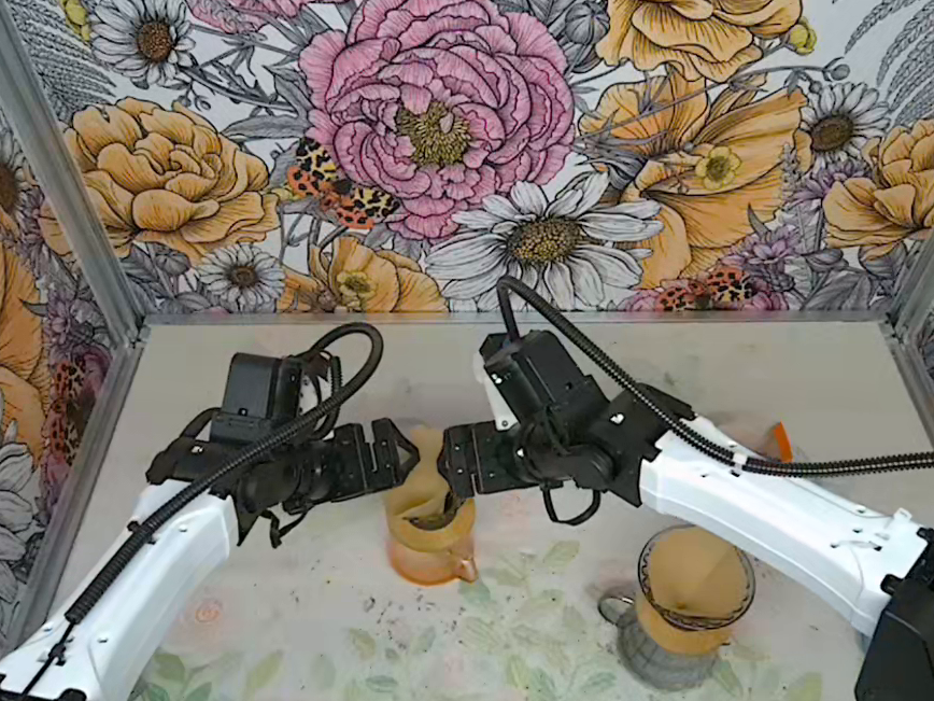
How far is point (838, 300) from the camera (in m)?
1.288
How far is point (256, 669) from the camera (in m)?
0.897
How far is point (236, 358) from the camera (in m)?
0.661
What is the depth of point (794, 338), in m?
1.248
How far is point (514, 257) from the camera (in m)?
1.213
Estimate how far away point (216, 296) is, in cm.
126.1
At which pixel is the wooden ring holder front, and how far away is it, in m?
(660, 633), 0.808 m
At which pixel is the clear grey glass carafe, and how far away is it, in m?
(616, 599), 0.869 m
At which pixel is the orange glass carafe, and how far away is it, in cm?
(425, 568), 97.3 cm
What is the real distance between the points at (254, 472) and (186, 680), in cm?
40.5
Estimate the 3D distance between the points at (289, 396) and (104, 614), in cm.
24.7
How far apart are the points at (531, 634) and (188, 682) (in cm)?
37.7
